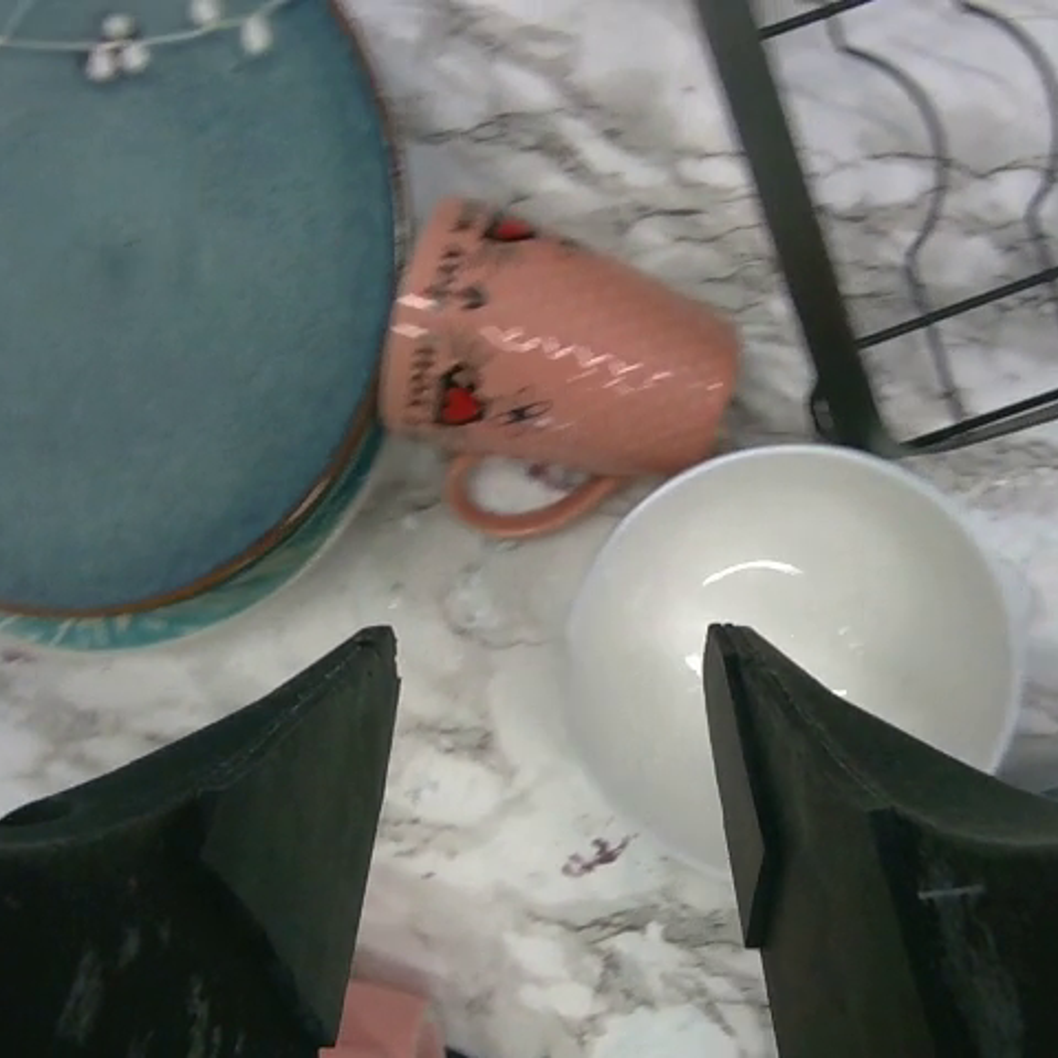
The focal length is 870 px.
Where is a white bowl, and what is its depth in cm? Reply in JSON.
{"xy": [825, 549], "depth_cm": 28.0}
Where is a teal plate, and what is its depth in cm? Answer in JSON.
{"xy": [137, 219], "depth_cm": 24.9}
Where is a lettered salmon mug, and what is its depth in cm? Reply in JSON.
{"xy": [534, 351], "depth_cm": 21.9}
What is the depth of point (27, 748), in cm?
31.3
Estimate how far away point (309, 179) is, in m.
0.236
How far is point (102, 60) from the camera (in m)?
0.242
